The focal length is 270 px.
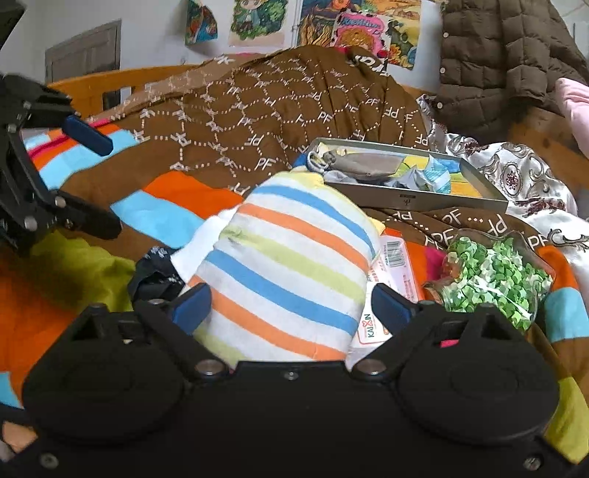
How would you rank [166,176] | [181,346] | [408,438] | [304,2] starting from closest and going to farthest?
[408,438], [181,346], [166,176], [304,2]

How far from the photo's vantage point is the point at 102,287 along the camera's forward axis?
18.5 cm

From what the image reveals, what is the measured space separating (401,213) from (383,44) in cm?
89.0

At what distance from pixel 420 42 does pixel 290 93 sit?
0.736 m

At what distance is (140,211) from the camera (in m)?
0.286

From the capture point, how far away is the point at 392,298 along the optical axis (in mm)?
117

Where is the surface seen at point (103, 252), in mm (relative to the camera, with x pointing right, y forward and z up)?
(-180, 206, -16)

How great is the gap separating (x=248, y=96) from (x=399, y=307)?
1.958ft

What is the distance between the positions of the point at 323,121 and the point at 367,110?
0.357ft

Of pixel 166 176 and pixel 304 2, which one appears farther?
pixel 304 2

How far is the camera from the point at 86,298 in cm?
17.4

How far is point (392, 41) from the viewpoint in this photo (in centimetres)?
85.7

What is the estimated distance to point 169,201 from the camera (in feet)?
1.041

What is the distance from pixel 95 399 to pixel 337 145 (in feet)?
1.808

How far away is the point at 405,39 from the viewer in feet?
2.757

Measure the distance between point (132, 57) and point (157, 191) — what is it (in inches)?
51.64

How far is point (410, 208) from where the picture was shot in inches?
16.18

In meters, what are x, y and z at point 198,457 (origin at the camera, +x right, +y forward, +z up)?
(-0.017, 0.032, -0.037)

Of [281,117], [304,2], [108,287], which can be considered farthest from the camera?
[304,2]

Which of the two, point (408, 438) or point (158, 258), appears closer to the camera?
point (408, 438)

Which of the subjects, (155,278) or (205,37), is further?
(205,37)

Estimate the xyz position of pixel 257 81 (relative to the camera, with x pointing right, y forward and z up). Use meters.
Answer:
(-0.105, 0.618, 0.395)

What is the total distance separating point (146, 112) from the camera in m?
0.438
